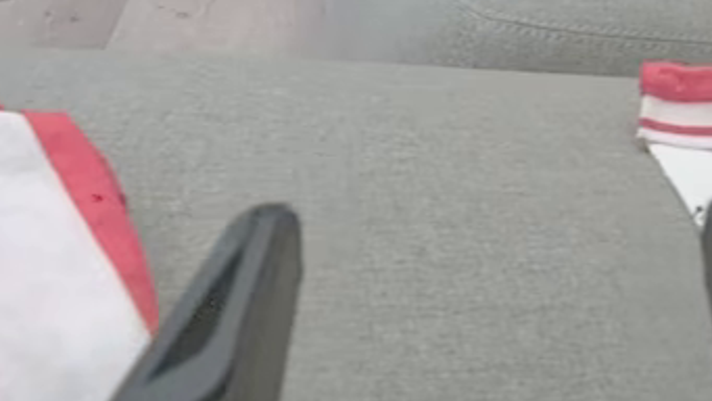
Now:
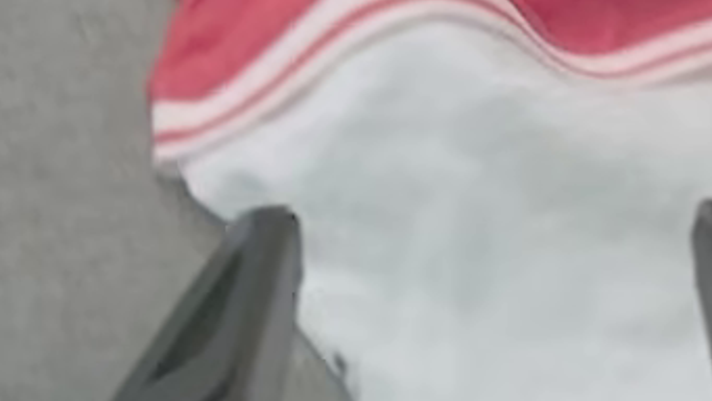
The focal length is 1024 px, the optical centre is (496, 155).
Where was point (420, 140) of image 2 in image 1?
out of view
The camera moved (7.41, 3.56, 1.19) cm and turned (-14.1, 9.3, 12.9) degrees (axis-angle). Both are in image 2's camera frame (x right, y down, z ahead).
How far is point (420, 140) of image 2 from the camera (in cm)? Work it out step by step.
In image 1: out of view, so can't triangulate
Depth by eye ≈ 17.7 cm
